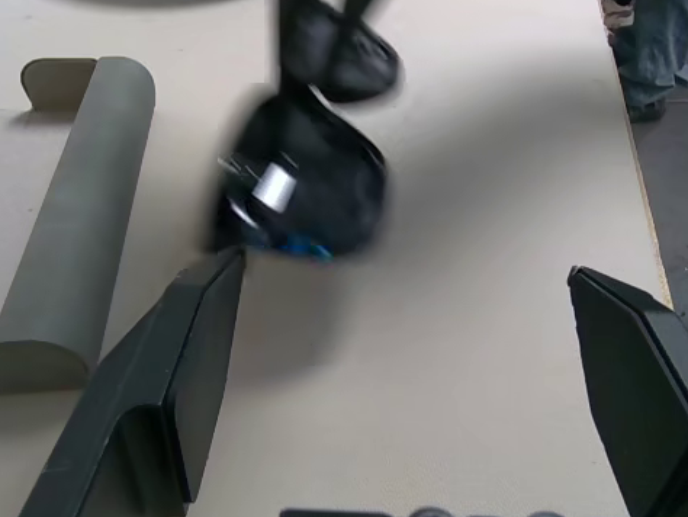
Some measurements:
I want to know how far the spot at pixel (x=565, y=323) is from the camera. 20.6 cm
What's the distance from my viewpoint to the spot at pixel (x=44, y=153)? 25.6 cm
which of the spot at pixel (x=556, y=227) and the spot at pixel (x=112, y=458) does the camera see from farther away The spot at pixel (x=556, y=227)
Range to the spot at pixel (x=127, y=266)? 21.6 cm
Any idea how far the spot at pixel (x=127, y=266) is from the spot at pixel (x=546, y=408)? 15.7 cm
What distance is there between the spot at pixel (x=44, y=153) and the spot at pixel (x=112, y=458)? 22.1 cm
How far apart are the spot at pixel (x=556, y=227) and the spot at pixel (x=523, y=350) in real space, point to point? 6.8 cm
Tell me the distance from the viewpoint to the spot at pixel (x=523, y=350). 19.8 cm
